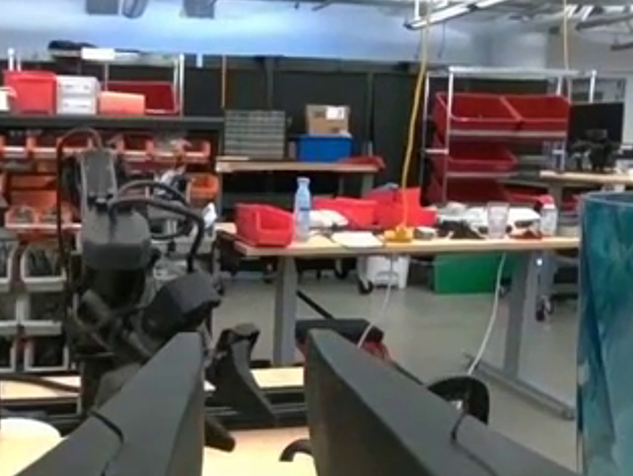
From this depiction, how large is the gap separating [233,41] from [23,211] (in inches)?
127.44

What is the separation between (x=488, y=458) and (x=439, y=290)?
4.68 metres

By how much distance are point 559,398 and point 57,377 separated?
266.2cm

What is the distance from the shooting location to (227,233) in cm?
239.8

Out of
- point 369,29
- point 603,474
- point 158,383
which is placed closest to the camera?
point 158,383

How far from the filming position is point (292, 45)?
5093 mm

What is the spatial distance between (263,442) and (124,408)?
0.64 m

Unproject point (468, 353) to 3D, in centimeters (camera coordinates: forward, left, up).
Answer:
(356.0, -75.1, -59.3)

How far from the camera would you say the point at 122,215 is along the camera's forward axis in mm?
570

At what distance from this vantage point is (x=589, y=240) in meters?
0.27

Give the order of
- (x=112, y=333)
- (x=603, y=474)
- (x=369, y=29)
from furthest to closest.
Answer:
1. (x=369, y=29)
2. (x=112, y=333)
3. (x=603, y=474)

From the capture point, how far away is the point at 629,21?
5.60 metres

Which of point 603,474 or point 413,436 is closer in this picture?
point 413,436

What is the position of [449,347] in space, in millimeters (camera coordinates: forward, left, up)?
(3613, -672, -573)

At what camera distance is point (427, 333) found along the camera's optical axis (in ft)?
12.60

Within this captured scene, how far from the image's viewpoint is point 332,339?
0.10m

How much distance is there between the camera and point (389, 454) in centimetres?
7.3

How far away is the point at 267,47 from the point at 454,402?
15.054 ft

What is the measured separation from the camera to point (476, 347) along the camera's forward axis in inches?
143.42

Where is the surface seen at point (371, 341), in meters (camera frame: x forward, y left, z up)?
(2.860, -0.214, -0.437)

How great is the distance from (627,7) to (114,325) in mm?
5749
